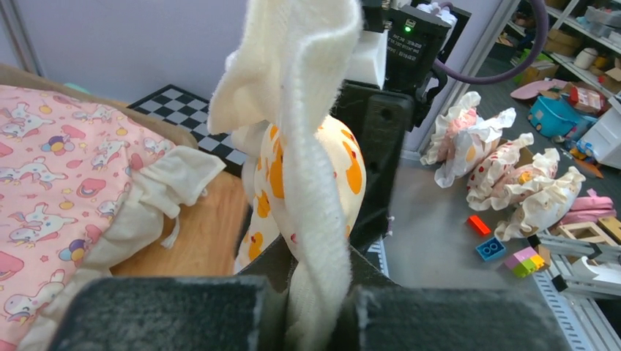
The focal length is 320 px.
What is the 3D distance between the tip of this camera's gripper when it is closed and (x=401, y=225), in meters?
0.569

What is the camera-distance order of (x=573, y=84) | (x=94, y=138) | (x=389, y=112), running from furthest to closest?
1. (x=573, y=84)
2. (x=94, y=138)
3. (x=389, y=112)

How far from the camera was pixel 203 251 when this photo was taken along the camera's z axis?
0.531 meters

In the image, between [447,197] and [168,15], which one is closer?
[168,15]

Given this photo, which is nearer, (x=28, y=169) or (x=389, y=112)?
(x=389, y=112)

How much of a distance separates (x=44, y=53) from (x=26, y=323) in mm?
726

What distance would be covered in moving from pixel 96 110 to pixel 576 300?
3.163 ft

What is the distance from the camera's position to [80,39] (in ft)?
2.360

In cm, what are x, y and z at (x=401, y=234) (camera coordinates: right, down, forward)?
(17.9, 11.7, 66.2)

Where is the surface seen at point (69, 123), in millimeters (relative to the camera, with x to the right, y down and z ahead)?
(-350, -79, 444)

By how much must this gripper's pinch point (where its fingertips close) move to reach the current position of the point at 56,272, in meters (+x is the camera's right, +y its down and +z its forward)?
(-0.264, 0.079, 0.171)

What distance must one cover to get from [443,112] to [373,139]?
726 mm

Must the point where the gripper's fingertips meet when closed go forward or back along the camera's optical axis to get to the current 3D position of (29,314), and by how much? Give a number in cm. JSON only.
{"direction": "forward", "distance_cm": 14.5}

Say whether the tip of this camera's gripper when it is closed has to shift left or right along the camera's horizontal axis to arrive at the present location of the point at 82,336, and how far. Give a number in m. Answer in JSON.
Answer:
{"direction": "left", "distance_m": 0.021}

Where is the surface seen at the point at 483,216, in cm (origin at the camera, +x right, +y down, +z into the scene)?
(40.7, 9.4, 76.5)

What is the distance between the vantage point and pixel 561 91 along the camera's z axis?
3495mm

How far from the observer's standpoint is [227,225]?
580 mm

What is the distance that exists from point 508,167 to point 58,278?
2.794 ft

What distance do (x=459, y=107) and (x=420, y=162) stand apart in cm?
17.2

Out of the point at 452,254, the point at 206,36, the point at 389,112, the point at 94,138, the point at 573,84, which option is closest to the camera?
the point at 389,112

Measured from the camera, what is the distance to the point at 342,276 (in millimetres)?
76

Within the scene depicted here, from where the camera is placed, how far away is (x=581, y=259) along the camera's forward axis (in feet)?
2.259

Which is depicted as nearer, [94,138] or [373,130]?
[373,130]

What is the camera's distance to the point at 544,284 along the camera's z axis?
66.1 centimetres

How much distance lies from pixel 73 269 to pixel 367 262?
1.234ft

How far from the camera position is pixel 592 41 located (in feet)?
11.893

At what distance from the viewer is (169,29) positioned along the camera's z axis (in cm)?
70.6
